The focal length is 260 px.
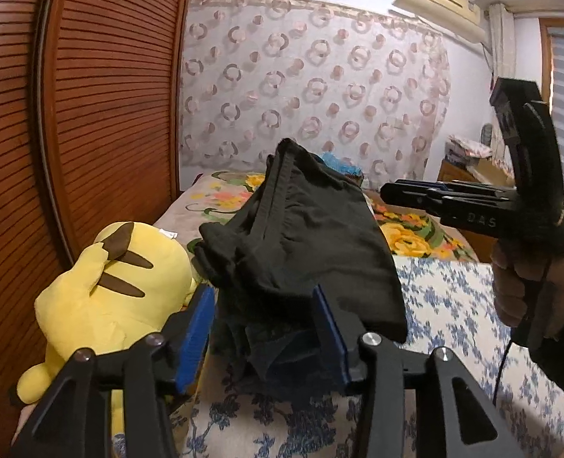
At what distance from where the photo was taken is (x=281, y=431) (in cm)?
16.9

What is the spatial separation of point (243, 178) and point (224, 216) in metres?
0.44

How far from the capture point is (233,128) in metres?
1.91

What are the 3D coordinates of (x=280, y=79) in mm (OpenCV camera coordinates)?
(8, -1139, 1705)

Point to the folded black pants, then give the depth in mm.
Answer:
[309,240], 201 mm

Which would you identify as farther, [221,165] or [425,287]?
[221,165]

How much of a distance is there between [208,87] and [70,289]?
190.4 cm

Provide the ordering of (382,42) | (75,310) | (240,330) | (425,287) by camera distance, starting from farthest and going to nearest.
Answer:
(382,42) > (425,287) > (75,310) > (240,330)

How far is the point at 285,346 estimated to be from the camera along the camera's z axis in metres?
0.16

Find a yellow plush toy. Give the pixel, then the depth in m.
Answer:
(114, 282), 0.366 m

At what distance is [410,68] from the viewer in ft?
5.14

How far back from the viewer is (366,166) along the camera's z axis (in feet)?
6.64

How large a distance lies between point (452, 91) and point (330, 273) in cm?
241.9

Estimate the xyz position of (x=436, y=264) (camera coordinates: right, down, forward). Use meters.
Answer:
(0.296, 0.068, 0.419)

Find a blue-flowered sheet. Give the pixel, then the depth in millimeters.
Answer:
(453, 302), 333 millimeters

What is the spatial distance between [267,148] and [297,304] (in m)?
1.98

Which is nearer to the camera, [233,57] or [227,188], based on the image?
[227,188]

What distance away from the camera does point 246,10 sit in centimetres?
139.8

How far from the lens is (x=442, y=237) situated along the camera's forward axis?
1.13m

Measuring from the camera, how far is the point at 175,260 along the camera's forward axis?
47.3 centimetres
